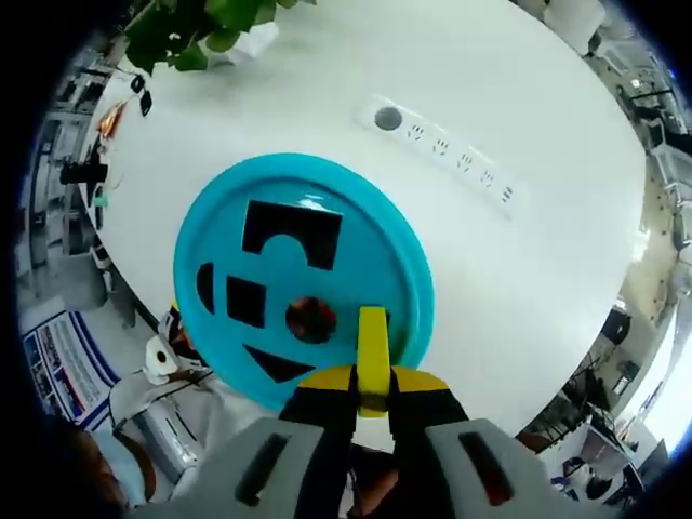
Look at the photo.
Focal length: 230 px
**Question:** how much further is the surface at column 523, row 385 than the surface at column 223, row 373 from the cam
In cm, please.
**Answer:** About 20.6 centimetres

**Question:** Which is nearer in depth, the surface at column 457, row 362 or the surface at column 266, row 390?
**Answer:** The surface at column 266, row 390

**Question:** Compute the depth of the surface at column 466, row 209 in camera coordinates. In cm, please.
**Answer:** About 30.1 centimetres

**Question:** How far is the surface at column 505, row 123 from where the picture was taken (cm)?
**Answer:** About 26.3 centimetres

